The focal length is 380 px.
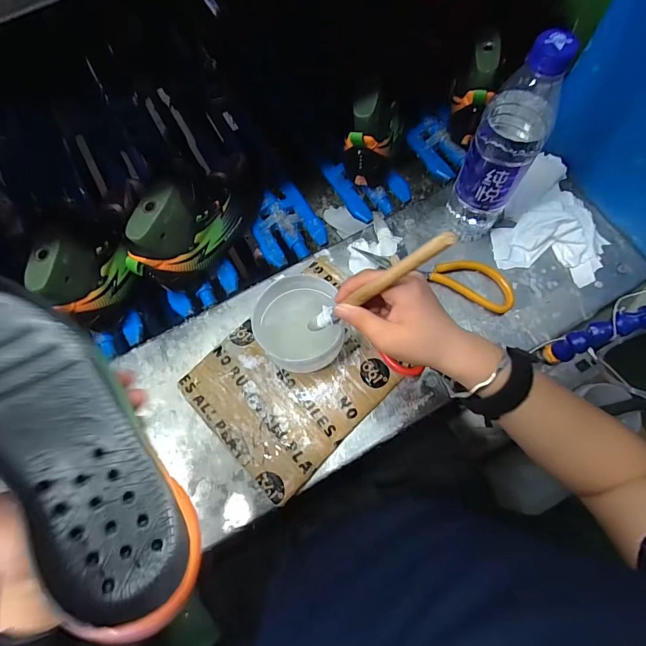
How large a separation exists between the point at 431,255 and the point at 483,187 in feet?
0.70

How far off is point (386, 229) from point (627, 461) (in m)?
0.33

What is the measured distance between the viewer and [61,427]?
23.6cm

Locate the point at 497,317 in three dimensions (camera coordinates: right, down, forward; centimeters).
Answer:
(21.2, -0.7, 46.7)

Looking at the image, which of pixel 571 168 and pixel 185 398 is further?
pixel 571 168

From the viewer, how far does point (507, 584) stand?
0.684 feet

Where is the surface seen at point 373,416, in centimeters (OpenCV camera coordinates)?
(5.7, 10.5, 43.2)

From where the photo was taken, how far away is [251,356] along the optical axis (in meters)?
0.45

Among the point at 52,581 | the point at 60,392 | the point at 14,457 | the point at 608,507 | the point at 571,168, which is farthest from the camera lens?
the point at 571,168

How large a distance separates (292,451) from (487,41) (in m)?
0.55

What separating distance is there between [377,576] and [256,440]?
20.0 centimetres

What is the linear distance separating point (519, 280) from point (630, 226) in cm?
17.7

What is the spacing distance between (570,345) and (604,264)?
0.14 meters

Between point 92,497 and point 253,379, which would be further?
point 253,379

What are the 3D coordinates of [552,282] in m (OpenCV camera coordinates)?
(0.288, -0.050, 0.481)

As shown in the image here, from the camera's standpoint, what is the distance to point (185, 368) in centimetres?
45.0

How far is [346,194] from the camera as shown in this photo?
1.867 feet

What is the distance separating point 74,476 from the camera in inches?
8.91

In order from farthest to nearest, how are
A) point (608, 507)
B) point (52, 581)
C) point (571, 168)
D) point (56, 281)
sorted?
point (571, 168) > point (56, 281) > point (608, 507) > point (52, 581)

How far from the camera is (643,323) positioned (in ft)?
1.22

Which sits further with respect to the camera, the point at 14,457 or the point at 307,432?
the point at 307,432

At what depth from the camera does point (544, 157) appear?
52.8 centimetres

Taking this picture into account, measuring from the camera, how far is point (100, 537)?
0.22 meters
